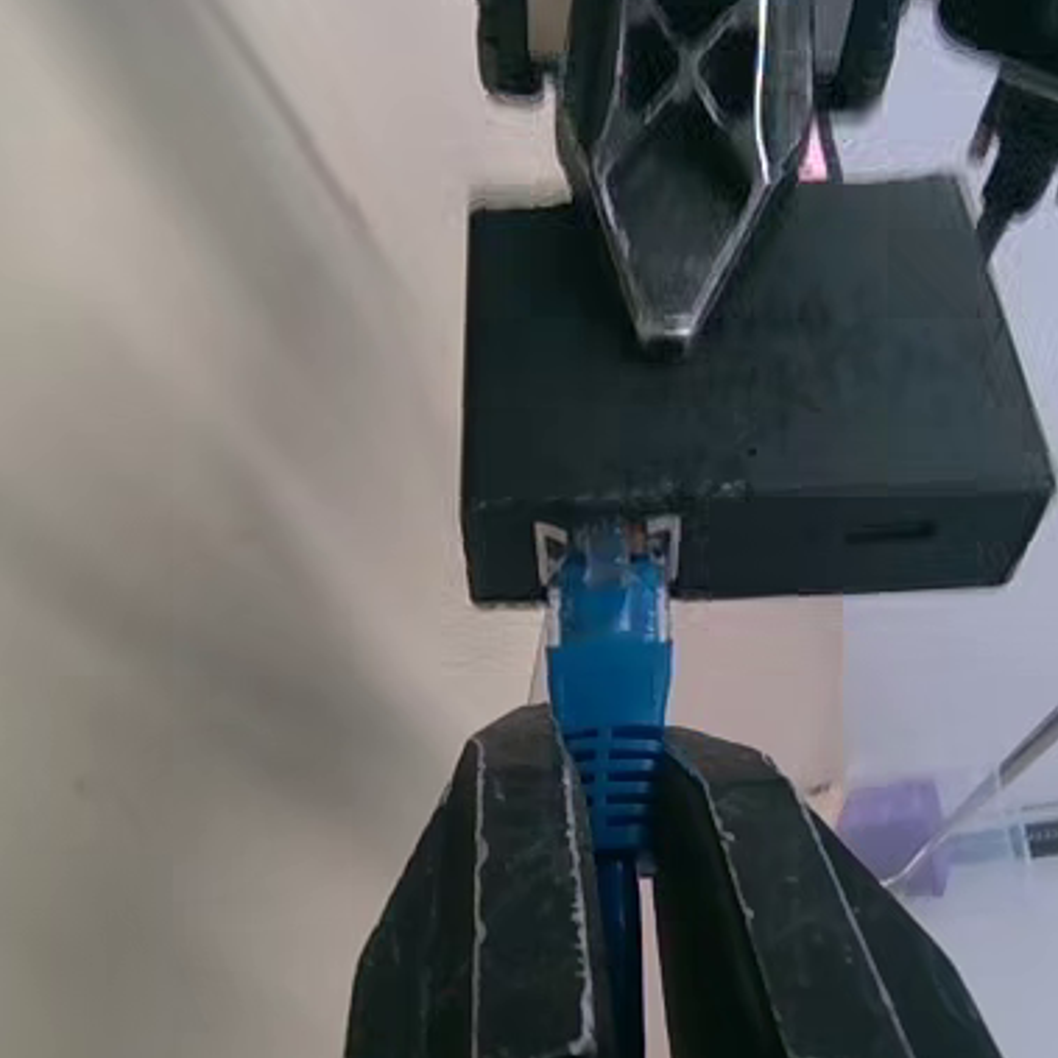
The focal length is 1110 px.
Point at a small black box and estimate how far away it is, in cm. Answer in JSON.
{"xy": [844, 442], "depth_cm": 10.9}
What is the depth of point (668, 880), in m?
0.083
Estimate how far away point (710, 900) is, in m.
0.071
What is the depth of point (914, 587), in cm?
12.2
